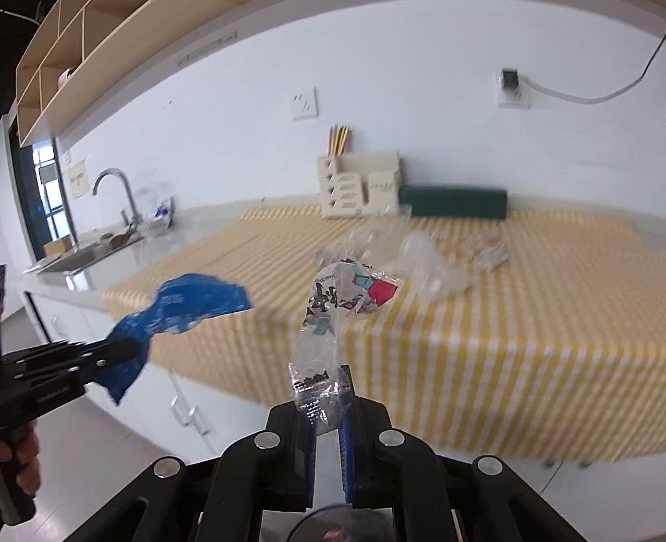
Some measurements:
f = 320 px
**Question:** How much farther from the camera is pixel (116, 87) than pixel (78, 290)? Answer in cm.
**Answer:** Around 40.3 cm

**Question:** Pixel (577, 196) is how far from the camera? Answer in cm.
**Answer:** Around 67.1 cm

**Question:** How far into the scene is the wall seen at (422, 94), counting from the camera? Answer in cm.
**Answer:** Around 74.1 cm

